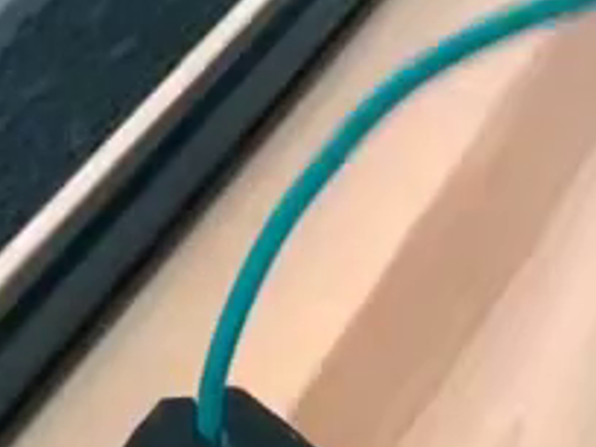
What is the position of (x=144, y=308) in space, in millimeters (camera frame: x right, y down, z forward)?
(-40, 22, 239)

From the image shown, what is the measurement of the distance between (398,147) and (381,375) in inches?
2.96

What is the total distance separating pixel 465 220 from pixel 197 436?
17.4cm

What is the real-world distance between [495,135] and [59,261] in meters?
0.125

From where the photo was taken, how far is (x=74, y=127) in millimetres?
557

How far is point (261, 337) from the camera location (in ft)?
0.766

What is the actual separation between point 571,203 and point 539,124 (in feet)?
0.097

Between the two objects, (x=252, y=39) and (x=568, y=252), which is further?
(x=252, y=39)

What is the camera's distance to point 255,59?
27.8 cm

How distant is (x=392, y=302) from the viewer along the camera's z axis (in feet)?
0.784

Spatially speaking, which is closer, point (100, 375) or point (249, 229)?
point (100, 375)

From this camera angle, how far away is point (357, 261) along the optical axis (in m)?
0.248

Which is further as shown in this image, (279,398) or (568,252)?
(568,252)

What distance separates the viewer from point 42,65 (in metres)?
0.598

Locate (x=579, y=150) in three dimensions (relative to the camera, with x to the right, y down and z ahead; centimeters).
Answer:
(7.3, -1.9, 27.1)

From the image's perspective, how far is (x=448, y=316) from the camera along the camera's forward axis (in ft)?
0.774

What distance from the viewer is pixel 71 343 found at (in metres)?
0.226
